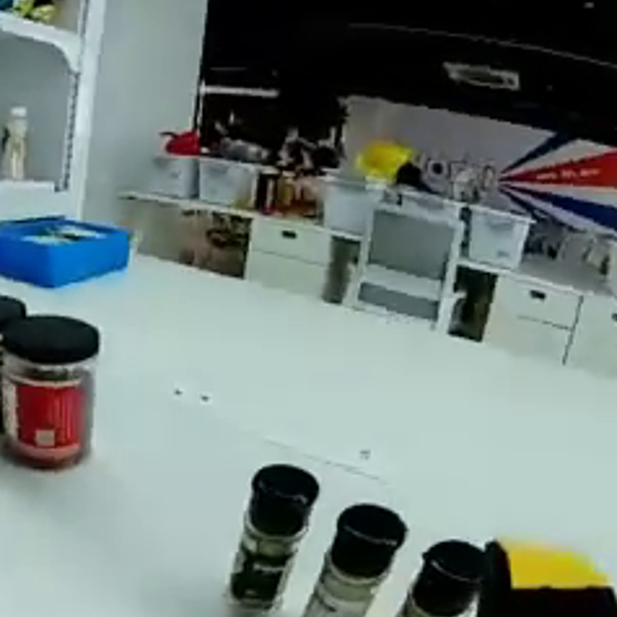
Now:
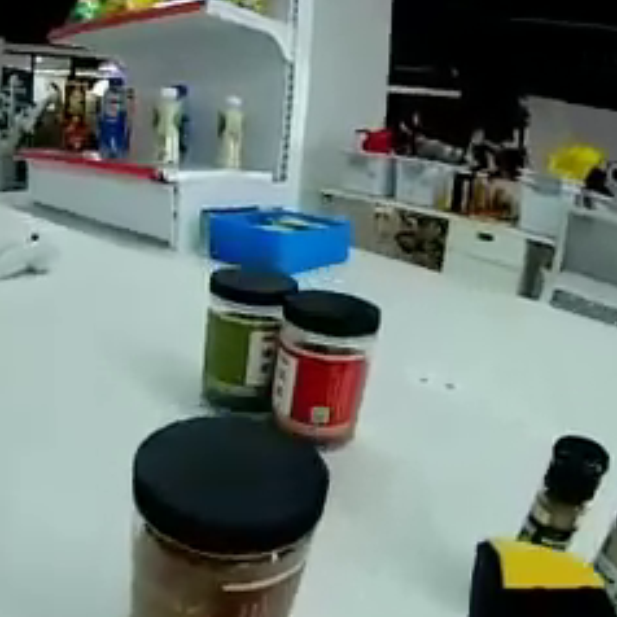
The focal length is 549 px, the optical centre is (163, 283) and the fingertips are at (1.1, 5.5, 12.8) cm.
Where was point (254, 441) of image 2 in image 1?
out of view
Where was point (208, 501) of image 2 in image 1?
out of view
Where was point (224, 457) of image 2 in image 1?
out of view
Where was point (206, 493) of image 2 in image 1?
out of view
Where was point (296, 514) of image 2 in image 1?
out of view
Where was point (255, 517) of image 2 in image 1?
out of view
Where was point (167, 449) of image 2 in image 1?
out of view
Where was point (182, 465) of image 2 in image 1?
out of view
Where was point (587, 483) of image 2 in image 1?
[294, 515]
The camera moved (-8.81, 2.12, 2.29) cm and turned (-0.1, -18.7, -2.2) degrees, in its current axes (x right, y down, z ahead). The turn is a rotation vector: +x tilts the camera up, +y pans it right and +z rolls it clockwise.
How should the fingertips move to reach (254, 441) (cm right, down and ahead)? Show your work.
In image 1: out of view, so can't triangulate
Estimated depth ≈ 24.3 cm
Right of the camera ≈ 4.2 cm
Down from the camera ≈ 7.3 cm
Offset = (right, down, depth) − fingertips = (4.2, 7.3, 24.3) − (1.1, 5.5, 12.8) = (3.1, 1.8, 11.5) cm
Would closing now pinch that exact spot? no
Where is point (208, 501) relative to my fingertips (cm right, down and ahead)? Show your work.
In image 1: out of view, so can't triangulate
Estimated depth ≈ 20.0 cm
Right of the camera ≈ 1.7 cm
Down from the camera ≈ 8.5 cm
Offset = (right, down, depth) − fingertips = (1.7, 8.5, 20.0) − (1.1, 5.5, 12.8) = (0.6, 3.0, 7.2) cm
Would closing now pinch that exact spot? no
